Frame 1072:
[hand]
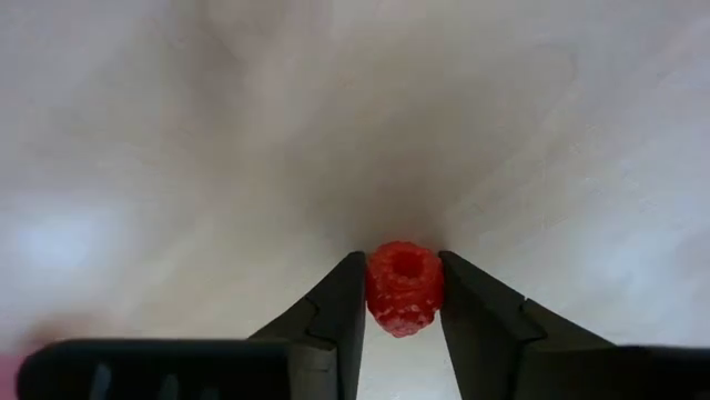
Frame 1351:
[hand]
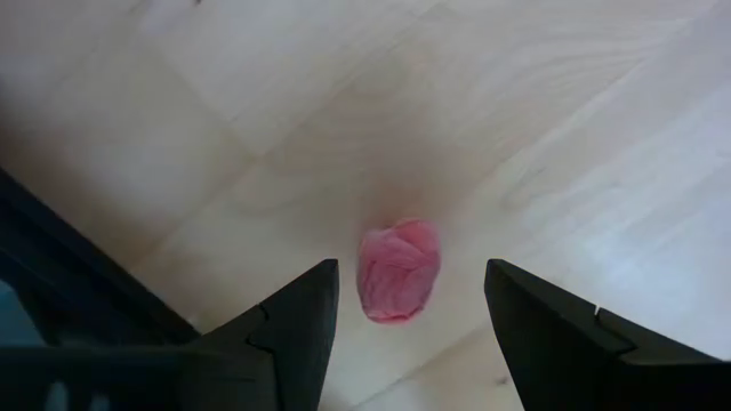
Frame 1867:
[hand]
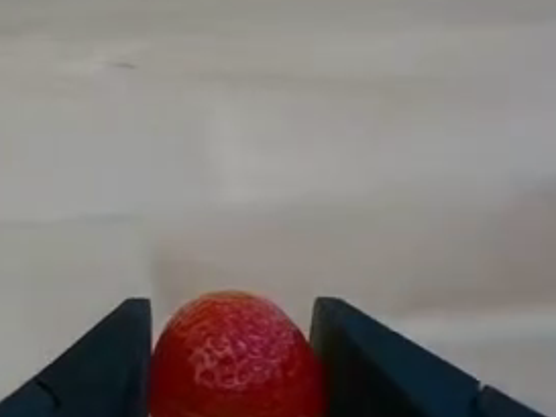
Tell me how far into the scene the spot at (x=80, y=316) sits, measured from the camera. The depth is 21.6 cm.
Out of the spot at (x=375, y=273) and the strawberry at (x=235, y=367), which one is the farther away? I'd go with the spot at (x=375, y=273).
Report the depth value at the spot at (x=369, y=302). 25.2 cm or so.
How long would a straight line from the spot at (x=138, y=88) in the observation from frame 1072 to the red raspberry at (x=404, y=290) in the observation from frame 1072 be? They're about 9.0 cm apart.
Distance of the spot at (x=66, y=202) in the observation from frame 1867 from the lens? It's 22.3 cm away.
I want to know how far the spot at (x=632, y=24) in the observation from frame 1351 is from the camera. 10.3 cm.
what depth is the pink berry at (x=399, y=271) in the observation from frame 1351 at Depth: 9.9 cm.
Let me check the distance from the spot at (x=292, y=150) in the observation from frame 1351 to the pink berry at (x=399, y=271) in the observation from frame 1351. roughly 4.7 cm
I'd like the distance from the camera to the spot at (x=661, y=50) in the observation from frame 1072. About 9.2 cm.
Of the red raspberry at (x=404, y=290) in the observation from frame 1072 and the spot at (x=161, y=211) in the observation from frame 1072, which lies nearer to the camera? Going with the red raspberry at (x=404, y=290) in the observation from frame 1072.
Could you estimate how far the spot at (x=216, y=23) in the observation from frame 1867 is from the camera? 25.8 cm or so.
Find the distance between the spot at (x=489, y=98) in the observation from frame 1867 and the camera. Depth: 29.0 cm.
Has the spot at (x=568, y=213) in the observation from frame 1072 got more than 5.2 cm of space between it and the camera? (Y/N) Y
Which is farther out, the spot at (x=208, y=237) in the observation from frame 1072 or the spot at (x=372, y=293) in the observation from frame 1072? That would be the spot at (x=208, y=237) in the observation from frame 1072.
